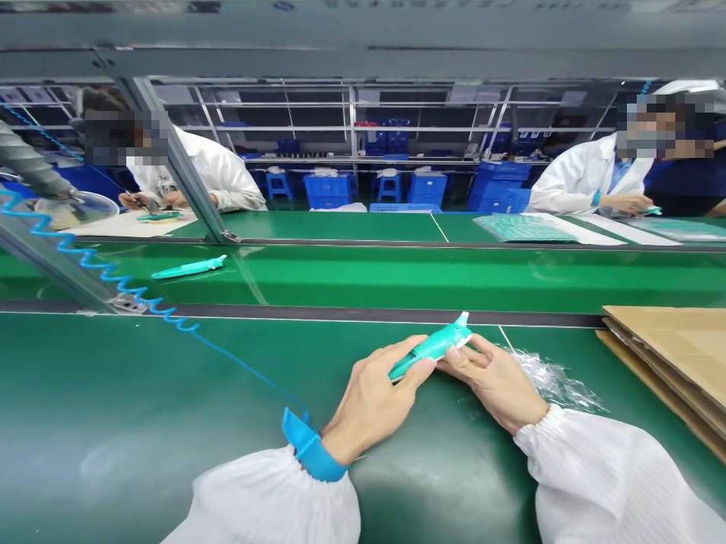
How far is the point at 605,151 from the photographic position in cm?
85.4

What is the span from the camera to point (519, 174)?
2.42 meters

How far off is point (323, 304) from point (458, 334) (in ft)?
4.68

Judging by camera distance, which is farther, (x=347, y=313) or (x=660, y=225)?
(x=660, y=225)

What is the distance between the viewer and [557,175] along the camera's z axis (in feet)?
2.98

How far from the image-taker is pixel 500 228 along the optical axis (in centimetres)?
75.8

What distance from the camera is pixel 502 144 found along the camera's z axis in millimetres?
3457

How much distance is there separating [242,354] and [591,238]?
0.98 metres

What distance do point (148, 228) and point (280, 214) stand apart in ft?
1.56

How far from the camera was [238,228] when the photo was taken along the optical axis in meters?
1.12

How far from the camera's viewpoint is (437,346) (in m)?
0.27

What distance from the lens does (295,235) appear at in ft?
3.90

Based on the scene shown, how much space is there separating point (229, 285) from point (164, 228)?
32.8 cm

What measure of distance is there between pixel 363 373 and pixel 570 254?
1.47 m

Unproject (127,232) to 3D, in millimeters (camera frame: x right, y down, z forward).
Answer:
(-763, -172, 801)

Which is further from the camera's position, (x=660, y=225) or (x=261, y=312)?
(x=660, y=225)

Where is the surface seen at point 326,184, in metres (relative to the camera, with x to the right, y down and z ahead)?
(-0.436, -1.400, 2.856)

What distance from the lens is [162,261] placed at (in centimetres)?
101.4

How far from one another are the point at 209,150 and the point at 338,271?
902 millimetres

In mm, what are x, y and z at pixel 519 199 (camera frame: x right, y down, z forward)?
(1220, -738, 1753)
